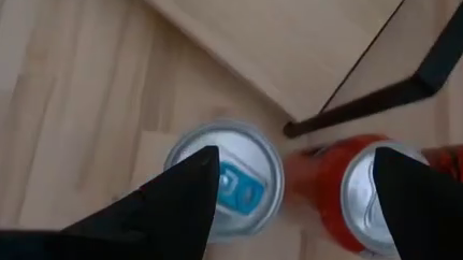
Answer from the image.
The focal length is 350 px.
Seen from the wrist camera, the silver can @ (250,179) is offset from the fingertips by 1.8 centimetres left.
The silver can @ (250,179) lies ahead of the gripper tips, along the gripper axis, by 3.0 centimetres.
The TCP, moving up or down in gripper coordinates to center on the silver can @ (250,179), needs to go 2.4 centimetres down.
